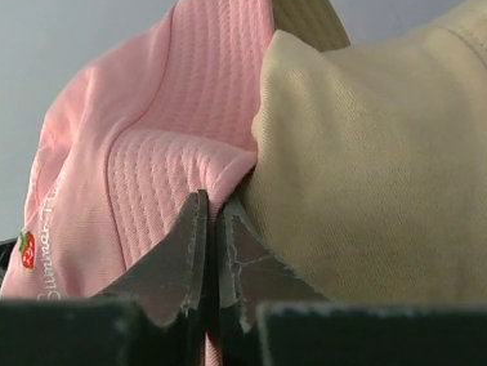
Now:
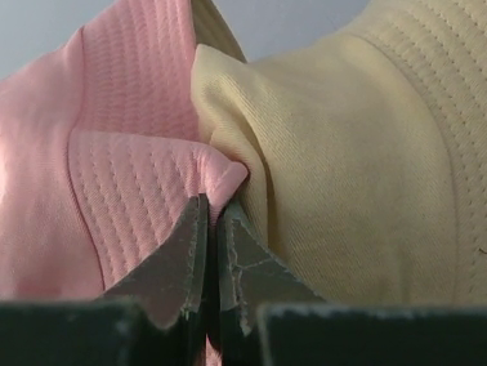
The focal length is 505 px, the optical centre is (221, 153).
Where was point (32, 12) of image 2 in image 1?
out of view
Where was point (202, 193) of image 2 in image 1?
moved
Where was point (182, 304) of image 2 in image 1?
on the gripper
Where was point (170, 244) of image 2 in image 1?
on the gripper
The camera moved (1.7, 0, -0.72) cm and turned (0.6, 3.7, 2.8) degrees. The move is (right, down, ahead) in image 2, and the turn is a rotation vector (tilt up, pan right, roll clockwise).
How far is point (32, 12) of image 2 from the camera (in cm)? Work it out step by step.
In image 1: out of view, so can't triangulate
Depth ≈ 68.0 cm
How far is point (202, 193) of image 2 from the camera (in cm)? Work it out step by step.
In image 1: it moved, so can't triangulate
Depth ≈ 14.3 cm
